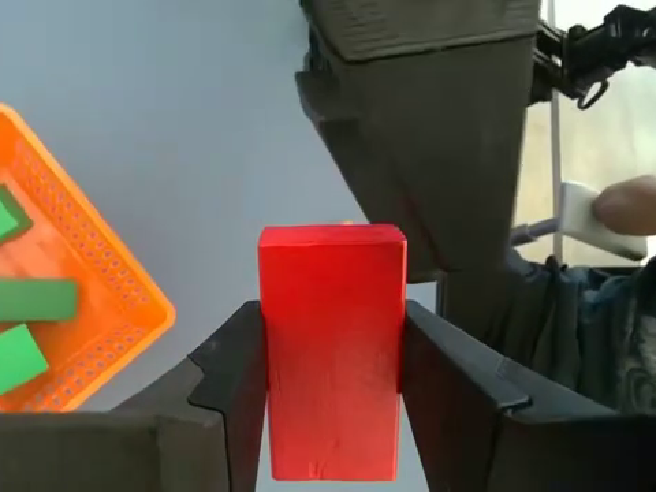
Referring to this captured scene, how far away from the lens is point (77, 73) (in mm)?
297

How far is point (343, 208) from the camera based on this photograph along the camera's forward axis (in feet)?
1.362

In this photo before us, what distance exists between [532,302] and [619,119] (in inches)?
66.70

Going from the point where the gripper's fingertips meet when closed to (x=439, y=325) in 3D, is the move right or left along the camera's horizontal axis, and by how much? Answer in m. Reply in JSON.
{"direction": "right", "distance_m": 0.022}

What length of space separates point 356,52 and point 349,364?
0.063m

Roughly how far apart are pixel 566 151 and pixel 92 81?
1.840 metres

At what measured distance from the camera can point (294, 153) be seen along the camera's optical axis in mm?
392

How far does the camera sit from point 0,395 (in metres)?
0.235

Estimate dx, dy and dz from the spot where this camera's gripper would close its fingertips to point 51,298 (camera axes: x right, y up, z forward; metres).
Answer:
(-0.168, -0.012, 0.142)

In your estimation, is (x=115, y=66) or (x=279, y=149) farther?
(x=279, y=149)

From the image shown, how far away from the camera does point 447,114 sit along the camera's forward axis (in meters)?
0.086

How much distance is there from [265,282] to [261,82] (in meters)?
0.327

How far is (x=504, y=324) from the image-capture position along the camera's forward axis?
781 millimetres

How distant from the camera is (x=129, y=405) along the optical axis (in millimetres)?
60

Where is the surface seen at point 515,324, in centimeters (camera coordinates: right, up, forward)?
(31.6, -13.4, 77.6)

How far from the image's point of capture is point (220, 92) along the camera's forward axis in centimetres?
35.9

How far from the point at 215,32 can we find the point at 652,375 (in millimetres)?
749

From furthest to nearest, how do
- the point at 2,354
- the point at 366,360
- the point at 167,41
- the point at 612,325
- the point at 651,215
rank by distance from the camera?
the point at 612,325, the point at 651,215, the point at 167,41, the point at 2,354, the point at 366,360

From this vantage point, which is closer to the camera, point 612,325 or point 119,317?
point 119,317

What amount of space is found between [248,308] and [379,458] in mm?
47

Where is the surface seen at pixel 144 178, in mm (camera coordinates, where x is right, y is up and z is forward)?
(-135, 49, 314)

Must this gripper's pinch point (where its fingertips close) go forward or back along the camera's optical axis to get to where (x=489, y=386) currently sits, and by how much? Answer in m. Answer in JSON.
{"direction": "back", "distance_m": 0.044}

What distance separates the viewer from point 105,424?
3.4 centimetres

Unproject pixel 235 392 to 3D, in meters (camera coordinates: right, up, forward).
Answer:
(-0.014, -0.023, 0.067)

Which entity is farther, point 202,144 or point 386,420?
point 202,144

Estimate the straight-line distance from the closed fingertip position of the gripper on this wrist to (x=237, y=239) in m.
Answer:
0.252

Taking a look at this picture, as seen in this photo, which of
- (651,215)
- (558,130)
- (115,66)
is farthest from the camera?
(558,130)
